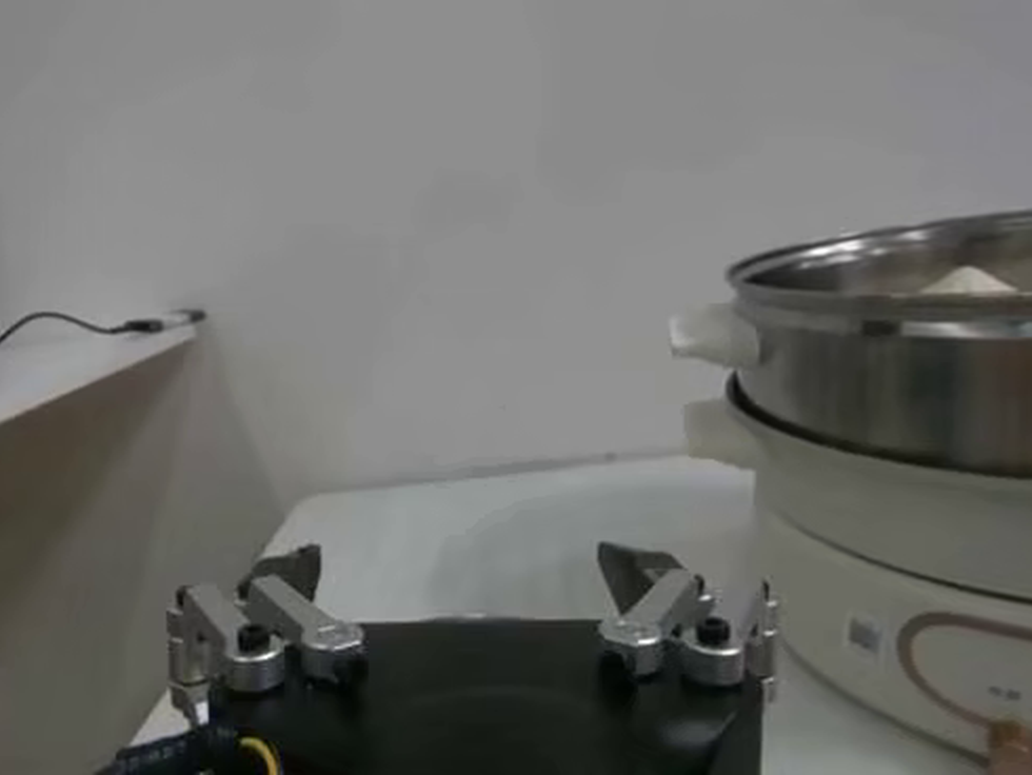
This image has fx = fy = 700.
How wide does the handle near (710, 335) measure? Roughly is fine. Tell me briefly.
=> The handle near (710, 335) has a width of 44 millimetres.
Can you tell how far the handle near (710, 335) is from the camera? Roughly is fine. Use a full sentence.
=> The handle near (710, 335) lies at roughly 382 millimetres from the camera.
